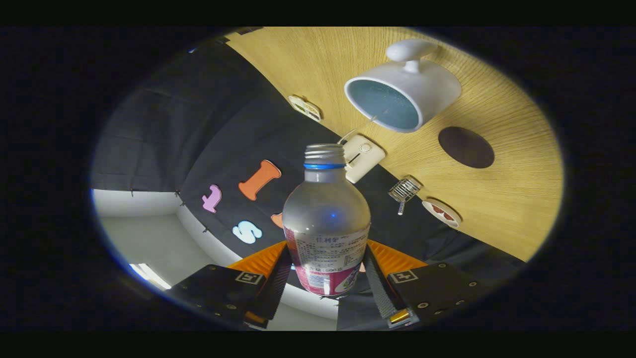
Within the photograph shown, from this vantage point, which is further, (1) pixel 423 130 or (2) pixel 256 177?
(2) pixel 256 177

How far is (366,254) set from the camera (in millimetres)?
122

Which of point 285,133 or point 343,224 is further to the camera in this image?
point 285,133

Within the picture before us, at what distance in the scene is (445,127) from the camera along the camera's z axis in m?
0.15

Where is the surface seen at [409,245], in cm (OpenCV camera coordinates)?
(49.5, 38.7, 76.0)

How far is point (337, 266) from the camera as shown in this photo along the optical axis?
103 millimetres

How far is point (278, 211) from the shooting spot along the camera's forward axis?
2.569ft

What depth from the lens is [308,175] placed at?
0.11m

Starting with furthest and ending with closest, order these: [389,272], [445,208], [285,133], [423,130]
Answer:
[285,133] → [445,208] → [423,130] → [389,272]

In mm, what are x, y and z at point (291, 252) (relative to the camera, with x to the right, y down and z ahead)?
(-23, 59, 114)

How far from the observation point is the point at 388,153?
0.42 meters

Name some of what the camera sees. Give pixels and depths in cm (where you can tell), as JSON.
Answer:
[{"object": "clear plastic bottle", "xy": [326, 219]}, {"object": "blue ring", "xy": [324, 167]}, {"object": "little wire rack", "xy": [405, 188]}, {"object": "dark round coaster", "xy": [466, 147]}, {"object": "wooden table", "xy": [502, 199]}, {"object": "white cup", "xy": [405, 92], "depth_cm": 7.1}]

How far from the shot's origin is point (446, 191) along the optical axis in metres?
0.31

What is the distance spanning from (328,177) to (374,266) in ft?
0.26

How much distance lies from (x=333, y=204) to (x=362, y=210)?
0.074 ft

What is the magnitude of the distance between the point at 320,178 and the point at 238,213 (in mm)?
854

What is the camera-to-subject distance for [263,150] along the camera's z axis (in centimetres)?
73.4

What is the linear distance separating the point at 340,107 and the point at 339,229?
1.185 feet
